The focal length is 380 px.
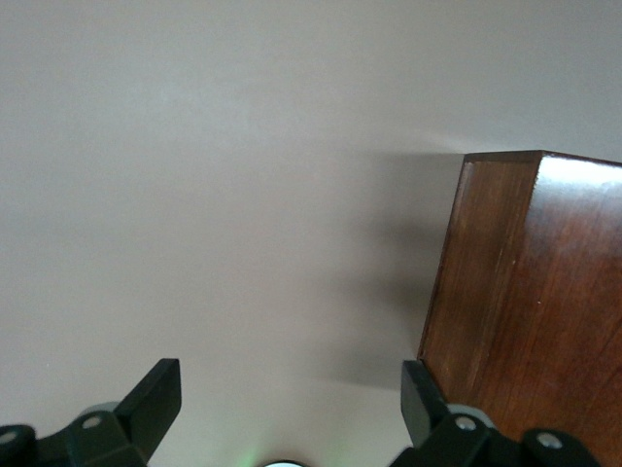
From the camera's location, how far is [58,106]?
0.57 metres

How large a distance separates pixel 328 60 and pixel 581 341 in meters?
0.48

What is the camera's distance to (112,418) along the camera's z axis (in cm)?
10.5

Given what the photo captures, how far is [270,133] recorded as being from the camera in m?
0.57

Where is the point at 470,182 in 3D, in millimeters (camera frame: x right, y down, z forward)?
(222, -78, 532)

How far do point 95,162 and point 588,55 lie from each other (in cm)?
75.3

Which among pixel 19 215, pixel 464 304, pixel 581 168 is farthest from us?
pixel 19 215

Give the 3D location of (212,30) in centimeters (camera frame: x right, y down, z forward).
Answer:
(-14.8, -30.2, 54.5)

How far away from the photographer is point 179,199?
1.954ft

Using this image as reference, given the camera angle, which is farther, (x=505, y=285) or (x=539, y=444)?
(x=505, y=285)

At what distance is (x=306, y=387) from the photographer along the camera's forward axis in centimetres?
65.3

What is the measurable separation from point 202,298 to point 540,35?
0.65 meters

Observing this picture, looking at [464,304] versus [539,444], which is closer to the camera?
[539,444]

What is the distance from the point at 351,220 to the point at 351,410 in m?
0.34

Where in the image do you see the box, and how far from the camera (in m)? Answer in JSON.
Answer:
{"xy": [530, 311], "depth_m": 0.392}

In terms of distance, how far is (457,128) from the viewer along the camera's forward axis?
562mm

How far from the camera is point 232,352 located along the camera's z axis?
0.64m

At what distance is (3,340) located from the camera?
651 millimetres
